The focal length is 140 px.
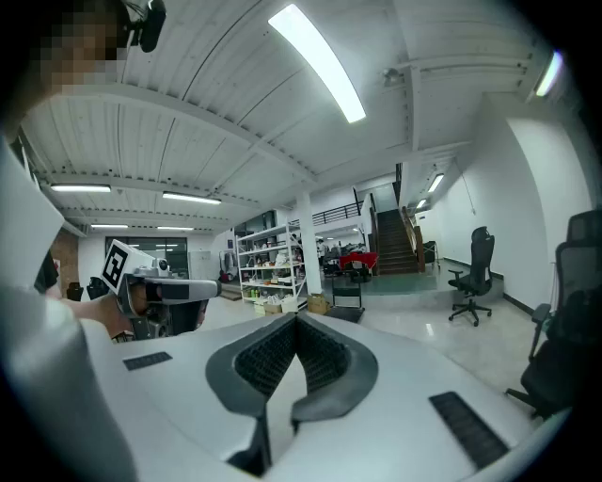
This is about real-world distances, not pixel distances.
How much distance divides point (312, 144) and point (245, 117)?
43.69 inches

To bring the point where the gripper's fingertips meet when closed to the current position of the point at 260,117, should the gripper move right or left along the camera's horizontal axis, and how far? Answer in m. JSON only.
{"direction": "left", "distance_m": 0.467}

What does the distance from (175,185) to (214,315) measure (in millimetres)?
3088

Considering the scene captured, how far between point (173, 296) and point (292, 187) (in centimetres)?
352.5

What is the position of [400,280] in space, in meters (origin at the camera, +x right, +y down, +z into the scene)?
(2.492, 0.881, 2.988)

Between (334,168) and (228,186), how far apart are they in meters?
2.362

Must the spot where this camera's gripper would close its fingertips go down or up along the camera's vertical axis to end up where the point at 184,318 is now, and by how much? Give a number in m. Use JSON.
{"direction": "down", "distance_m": 0.056}

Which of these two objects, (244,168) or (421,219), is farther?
(421,219)

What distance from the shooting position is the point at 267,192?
11.651 feet

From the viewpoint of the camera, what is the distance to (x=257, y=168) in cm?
245.4

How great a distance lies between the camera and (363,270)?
12.443ft

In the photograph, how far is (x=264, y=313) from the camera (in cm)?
281.7

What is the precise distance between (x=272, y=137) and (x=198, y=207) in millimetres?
3227

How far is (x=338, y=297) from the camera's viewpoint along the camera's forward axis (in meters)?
2.856

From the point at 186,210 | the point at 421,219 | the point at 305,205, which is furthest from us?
the point at 421,219

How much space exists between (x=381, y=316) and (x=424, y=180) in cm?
398.5

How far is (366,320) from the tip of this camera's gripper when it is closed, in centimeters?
253.3

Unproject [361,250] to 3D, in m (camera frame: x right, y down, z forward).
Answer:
(1.819, 0.198, 3.874)

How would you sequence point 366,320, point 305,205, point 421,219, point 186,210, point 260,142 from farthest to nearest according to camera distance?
point 421,219
point 186,210
point 305,205
point 366,320
point 260,142

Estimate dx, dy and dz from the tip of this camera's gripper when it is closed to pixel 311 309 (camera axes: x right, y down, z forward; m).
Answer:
(0.289, 1.294, 2.673)

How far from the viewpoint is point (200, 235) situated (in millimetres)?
5601

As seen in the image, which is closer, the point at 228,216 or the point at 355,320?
the point at 355,320

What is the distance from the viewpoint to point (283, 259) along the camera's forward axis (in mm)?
3005

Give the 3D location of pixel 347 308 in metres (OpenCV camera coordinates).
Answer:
(0.858, 1.117, 2.277)

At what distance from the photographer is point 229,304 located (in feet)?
12.468

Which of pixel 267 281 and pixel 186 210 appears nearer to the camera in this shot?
pixel 267 281

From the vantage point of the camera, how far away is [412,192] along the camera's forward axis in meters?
3.765
